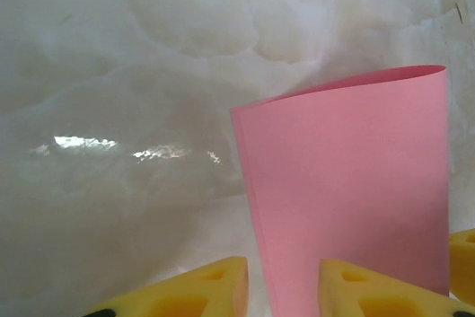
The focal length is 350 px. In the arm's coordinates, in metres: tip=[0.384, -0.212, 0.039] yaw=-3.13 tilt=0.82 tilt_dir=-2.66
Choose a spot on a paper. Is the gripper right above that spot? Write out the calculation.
Paper: at (350, 179)
Where the gripper would land: (231, 247)
Offset right in the picture ≈ 0.038 m
Offset up in the picture ≈ 0.020 m
Picture right, in the arm's axes = (cos(yaw), sin(yaw)) = (cos(-3.13), sin(-3.13)) = (-1.000, -0.012)
Picture up, in the arm's axes = (-sin(yaw), cos(yaw)) = (0.012, -1.000)
Move = offset right × picture right + offset up × picture up = 0.038 × (-1.000, -0.012) + 0.020 × (0.012, -1.000) = (-0.038, -0.020) m
Goal = tip + move = (0.384, -0.212) + (-0.038, -0.020) = (0.346, -0.232) m
Distance to move = √((-0.038)² + (-0.020)²) = 0.043 m
Lined up (within 0.02 m)? 0.043 ≥ 0.02, so no
